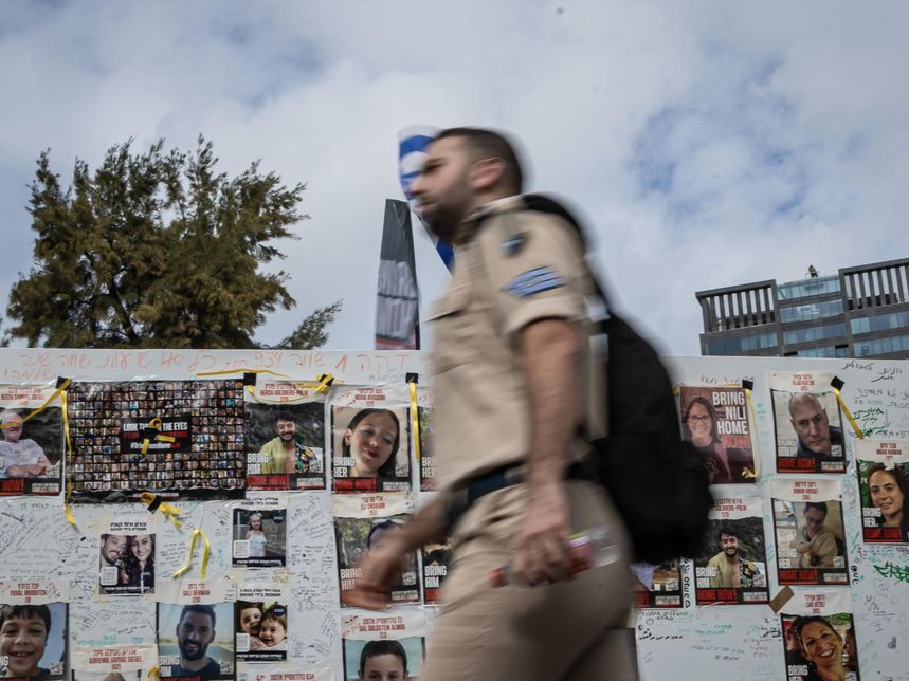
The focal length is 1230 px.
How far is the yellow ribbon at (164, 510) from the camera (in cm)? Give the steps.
Edges: (140, 495), (182, 521)
Real size ≈ 22.3 cm
Size in pixels = √((182 − 140)² + (521 − 495)²) = 49 px
Distance from the camera = focal length × real size / size in pixels = 1230 × 22.3 / 49 = 559.8 cm
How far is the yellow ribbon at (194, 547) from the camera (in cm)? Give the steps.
Edges: (199, 528), (175, 580)
Real size ≈ 25.9 cm
Size in pixels = √((199 − 175)² + (580 − 528)²) = 57 px
Distance from the camera = focal length × real size / size in pixels = 1230 × 25.9 / 57 = 558.9 cm
